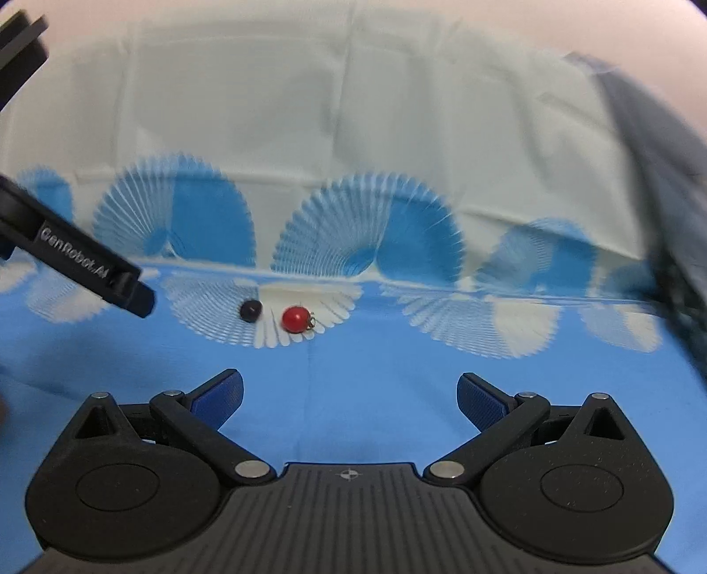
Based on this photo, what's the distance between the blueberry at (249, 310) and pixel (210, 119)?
264 millimetres
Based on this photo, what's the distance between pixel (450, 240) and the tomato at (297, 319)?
243 millimetres
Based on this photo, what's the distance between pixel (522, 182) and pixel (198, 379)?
497 millimetres
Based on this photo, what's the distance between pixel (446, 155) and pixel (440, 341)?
249 millimetres
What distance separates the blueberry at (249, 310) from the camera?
370 millimetres
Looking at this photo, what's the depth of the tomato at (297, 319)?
364 millimetres
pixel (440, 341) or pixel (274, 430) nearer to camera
pixel (274, 430)
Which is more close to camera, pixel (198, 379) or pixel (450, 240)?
pixel (198, 379)
